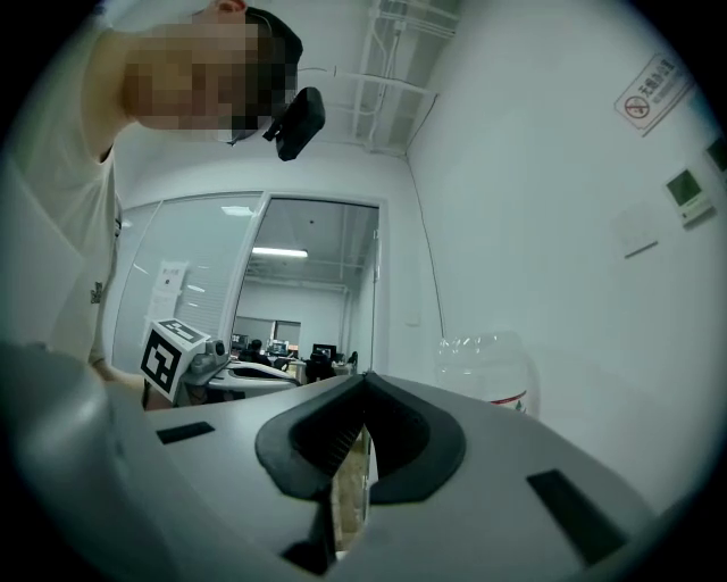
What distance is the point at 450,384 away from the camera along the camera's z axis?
14.94 inches

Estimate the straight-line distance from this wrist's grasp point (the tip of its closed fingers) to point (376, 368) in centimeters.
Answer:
90.4

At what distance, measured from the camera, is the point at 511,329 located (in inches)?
17.01

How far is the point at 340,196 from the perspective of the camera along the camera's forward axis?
124.5 centimetres

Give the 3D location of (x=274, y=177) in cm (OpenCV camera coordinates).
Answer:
(-77.4, -97.1, 123.1)

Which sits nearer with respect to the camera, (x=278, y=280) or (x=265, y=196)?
(x=265, y=196)

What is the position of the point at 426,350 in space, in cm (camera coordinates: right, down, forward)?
(36.0, 34.8, 93.0)

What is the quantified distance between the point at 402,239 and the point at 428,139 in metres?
0.82

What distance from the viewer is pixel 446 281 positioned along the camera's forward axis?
810mm

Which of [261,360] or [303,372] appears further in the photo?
[303,372]

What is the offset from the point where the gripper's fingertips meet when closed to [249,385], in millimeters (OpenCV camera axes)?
(-117, 50, 45)

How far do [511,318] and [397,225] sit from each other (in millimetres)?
995

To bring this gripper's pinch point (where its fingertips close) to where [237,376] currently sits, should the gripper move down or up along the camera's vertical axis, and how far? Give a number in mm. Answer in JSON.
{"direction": "down", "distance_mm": 55}

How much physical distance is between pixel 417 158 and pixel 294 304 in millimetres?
4254

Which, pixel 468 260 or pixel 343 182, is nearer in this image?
pixel 468 260

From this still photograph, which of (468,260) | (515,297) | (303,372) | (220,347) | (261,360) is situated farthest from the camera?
(303,372)

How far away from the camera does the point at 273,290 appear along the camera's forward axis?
446.2 centimetres

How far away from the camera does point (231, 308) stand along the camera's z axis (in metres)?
0.88

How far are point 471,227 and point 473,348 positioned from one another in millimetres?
545

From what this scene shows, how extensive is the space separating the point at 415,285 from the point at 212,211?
168.8 centimetres

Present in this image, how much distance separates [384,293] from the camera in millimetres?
1054

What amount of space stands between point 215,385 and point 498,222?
0.81 meters

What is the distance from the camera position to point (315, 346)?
4.14 m

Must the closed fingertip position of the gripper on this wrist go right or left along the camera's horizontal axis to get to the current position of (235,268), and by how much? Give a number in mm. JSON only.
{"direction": "left", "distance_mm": 821}

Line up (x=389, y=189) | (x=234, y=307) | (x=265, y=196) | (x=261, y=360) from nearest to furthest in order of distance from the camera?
(x=234, y=307), (x=265, y=196), (x=389, y=189), (x=261, y=360)

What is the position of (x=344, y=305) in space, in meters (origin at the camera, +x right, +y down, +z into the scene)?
(-0.523, 0.403, 4.622)

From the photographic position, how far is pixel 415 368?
93.9 cm
